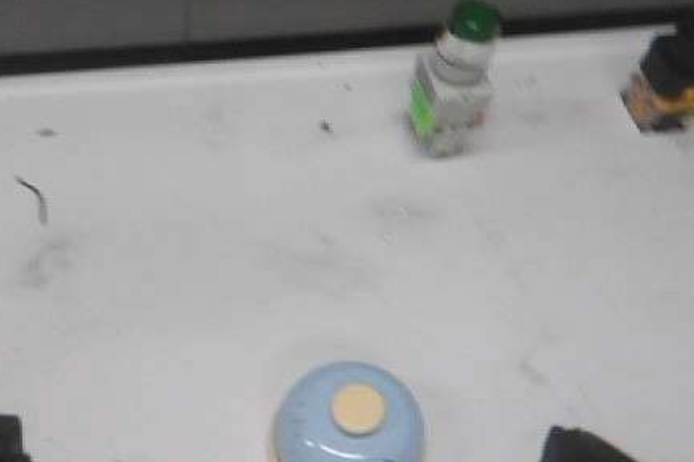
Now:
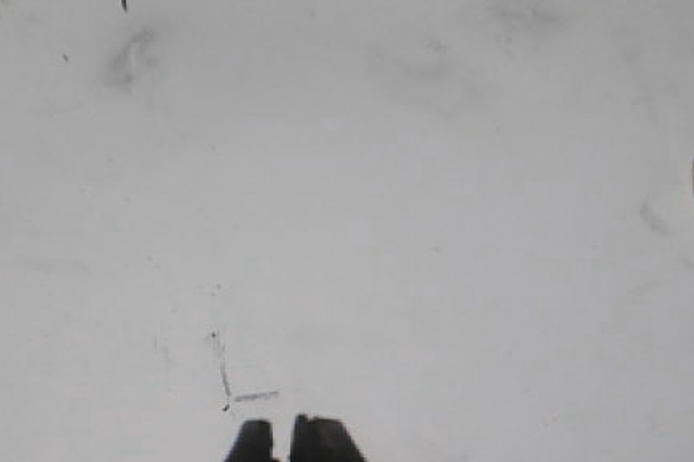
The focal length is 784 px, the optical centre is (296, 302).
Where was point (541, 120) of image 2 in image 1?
[420, 298]
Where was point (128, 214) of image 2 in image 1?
[34, 399]
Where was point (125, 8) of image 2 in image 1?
[44, 224]
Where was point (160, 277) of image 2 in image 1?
[61, 458]
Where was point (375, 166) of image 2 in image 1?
[271, 344]
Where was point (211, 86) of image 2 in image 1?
[118, 282]
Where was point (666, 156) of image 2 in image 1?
[535, 325]
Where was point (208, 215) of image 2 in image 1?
[111, 397]
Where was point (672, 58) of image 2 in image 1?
[532, 242]
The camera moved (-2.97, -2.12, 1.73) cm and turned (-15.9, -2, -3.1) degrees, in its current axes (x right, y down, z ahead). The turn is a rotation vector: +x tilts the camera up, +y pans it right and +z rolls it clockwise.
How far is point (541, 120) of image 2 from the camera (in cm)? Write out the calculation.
In image 1: (420, 298)
Lens distortion: small
Corrected for the turn = (420, 298) rotated by (15.9, 2, 3.1) degrees = (460, 82)
Shift in x = 460 - 541 = -81 px
Pixels from centre = 460 - 296 = 164 px
Depth = (focal length · move right - pixels from centre · move ahead) / shift = (784 · (-2.97) - 164 · 1.73) / (-81) = (-2328.48 - 283.72) / (-81) = -2612.2 / (-81) = 32.2 cm
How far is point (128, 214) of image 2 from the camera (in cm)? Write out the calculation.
In image 1: (34, 399)
Lens distortion: small
Corrected for the turn = (34, 399) rotated by (15.9, 2, 3.1) degrees = (64, 167)
Shift in x = 64 - 128 = -64 px
Pixels from centre = 64 - 296 = -232 px
Depth = (focal length · move right - pixels from centre · move ahead) / shift = (784 · (-2.97) - (-232) · 1.73) / (-64) = (-2328.48 - (-401.36)) / (-64) = -1927.12 / (-64) = 30.1 cm
